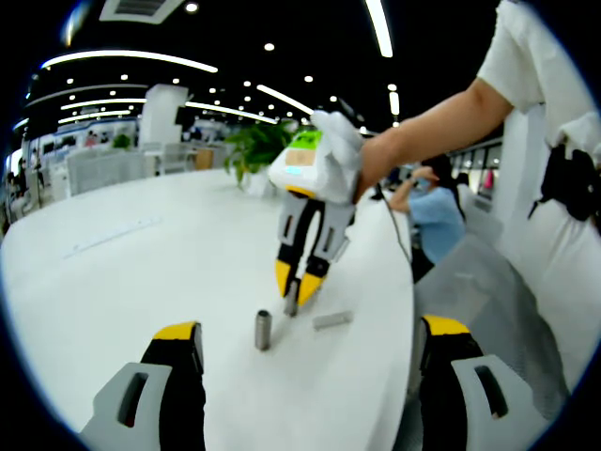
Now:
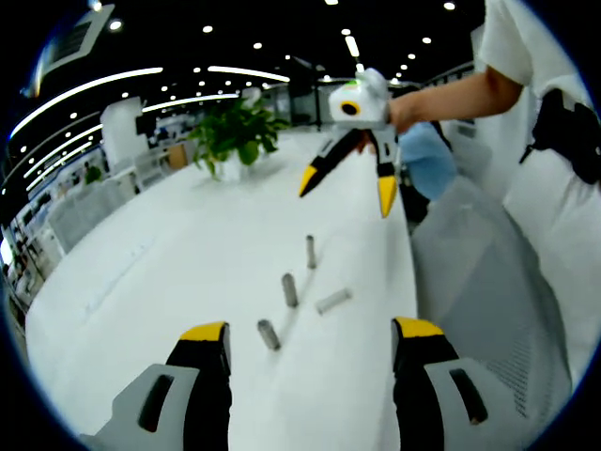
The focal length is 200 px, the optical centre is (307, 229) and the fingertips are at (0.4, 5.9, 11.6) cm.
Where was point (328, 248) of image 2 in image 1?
[334, 275]
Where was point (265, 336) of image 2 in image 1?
[259, 330]
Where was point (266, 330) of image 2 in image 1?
[263, 322]
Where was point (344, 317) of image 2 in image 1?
[340, 339]
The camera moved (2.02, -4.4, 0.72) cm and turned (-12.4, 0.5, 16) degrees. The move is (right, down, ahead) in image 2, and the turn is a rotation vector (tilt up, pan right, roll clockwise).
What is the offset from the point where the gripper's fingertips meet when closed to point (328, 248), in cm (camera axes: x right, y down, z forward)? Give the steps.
In image 1: (334, 275)
Lens distortion: small
With the camera's turn undone = (334, 275) rotated by (12.4, -0.5, -16) degrees = (337, 223)
Disparity in y = 223 − 248 = -25 px
Pixels from centre = 223 − 229 = -6 px
Depth = (focal length × move down − pixels from centre × move ahead) / disparity = (200 × (-4.4) − (-6) × 0.72) / (-25) = (-880 − (-4.32)) / (-25) = -875.68 / (-25) = 35.0 cm
Right of the camera = (x − centre x) × depth / focal length = (328 − 307) × 35.0 / 200 = 3.7 cm
Down from the camera = (y − centre y) × depth / focal length = (248 − 229) × 35.0 / 200 = 3.3 cm
From the fingertips = (right, down, depth) − fingertips = (3.7, 3.3, 35.0) − (0.4, 5.9, 11.6) = (3.3, -2.6, 23.4) cm
Between the fingers? no
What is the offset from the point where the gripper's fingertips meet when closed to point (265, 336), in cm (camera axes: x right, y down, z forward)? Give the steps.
In image 1: (259, 330)
Lens distortion: large, but it mostly cancels out here
With the camera's turn undone = (259, 330) rotated by (12.4, -0.5, -16) degrees = (283, 289)
Disparity in y = 289 − 336 = -47 px
Pixels from centre = 289 − 229 = 60 px
Depth = (focal length × move down − pixels from centre × move ahead) / disparity = (200 × (-4.4) − 60 × 0.72) / (-47) = (-880 − 43.2) / (-47) = -923.2 / (-47) = 19.6 cm
Right of the camera ≈ -4.7 cm
Down from the camera ≈ 11.9 cm
From the fingertips = (right, down, depth) − fingertips = (-4.7, 11.9, 19.6) − (0.4, 5.9, 11.6) = (-5.1, 6.0, 8.0) cm
Between the fingers? no
